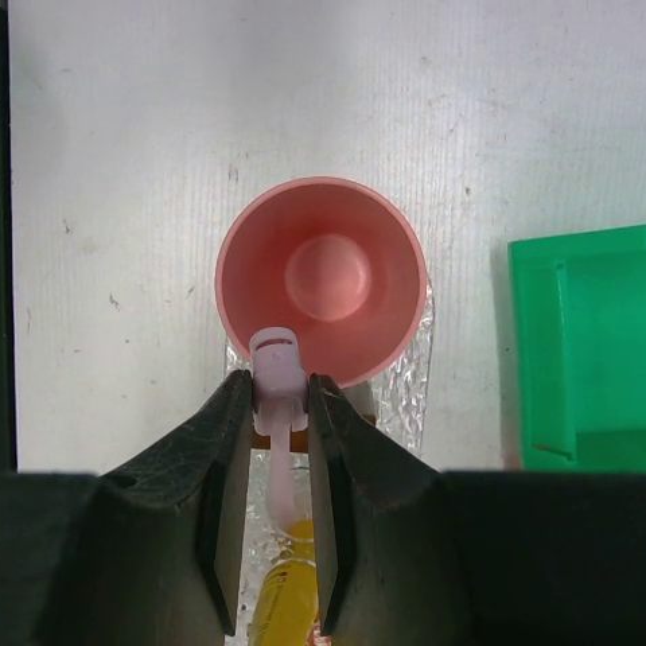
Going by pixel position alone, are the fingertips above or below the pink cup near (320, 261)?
below
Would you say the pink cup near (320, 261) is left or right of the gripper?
right
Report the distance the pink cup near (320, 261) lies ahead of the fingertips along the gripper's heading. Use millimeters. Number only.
135
